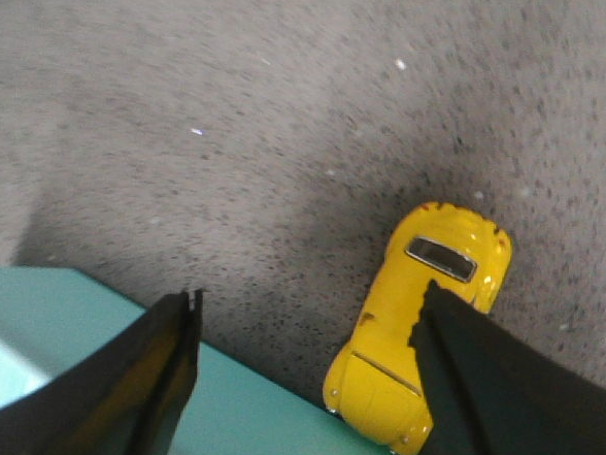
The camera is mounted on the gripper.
How far away does the point at (337, 121) sit from the point where this was shot?
[A] 0.426 m
[B] 0.249 m
[C] 1.242 m
[D] 0.727 m

B

Measure how far the point at (337, 121) and the point at (501, 227) are from each other.
[A] 0.417 m
[B] 0.152 m
[C] 0.252 m
[D] 0.091 m

D

Q: distance between the point at (69, 162) and the point at (560, 198)?
[A] 0.460 m
[B] 0.285 m

B

Where along the depth axis is the point at (77, 151), counting from the camera?
[A] 1.407 m
[B] 0.677 m
[C] 0.325 m
[D] 0.157 m

C

